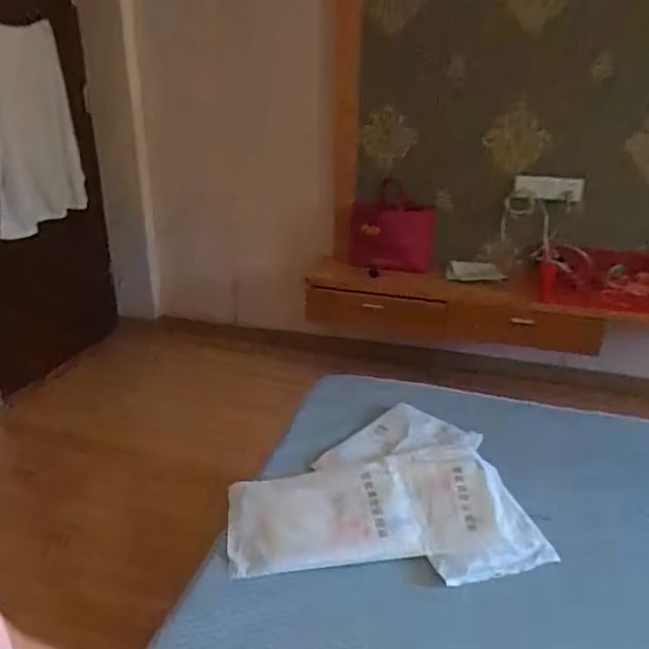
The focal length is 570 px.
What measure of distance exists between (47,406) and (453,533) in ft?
4.335

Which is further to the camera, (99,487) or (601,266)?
(601,266)

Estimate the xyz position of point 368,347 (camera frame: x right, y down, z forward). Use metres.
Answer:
(0.219, 0.118, 2.853)

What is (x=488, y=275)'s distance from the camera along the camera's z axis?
231.8 cm

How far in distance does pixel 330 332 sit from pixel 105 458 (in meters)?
1.341

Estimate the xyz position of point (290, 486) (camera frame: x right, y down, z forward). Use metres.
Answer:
(-0.064, 0.310, 1.086)

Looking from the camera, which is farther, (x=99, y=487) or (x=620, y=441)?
(x=99, y=487)

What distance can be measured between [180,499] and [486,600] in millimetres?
934

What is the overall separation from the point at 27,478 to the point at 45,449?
95 mm

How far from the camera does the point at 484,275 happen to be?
7.659ft

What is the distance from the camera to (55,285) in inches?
59.99

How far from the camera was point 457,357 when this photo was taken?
2.709m

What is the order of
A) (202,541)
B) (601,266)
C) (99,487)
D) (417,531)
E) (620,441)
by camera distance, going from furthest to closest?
(601,266)
(99,487)
(202,541)
(620,441)
(417,531)

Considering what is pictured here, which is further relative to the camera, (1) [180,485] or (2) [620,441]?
(1) [180,485]

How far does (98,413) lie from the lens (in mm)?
1689

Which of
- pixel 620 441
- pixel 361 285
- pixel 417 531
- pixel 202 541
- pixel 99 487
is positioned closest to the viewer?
pixel 417 531

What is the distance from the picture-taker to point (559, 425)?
1.324 meters

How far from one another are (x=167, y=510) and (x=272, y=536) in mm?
804

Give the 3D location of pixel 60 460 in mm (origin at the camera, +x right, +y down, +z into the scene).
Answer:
(-825, 424, 1771)

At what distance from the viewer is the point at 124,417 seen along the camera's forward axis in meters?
1.692

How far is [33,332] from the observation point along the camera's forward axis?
1560 mm

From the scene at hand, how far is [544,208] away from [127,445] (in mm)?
1696

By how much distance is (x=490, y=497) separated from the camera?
1032 millimetres
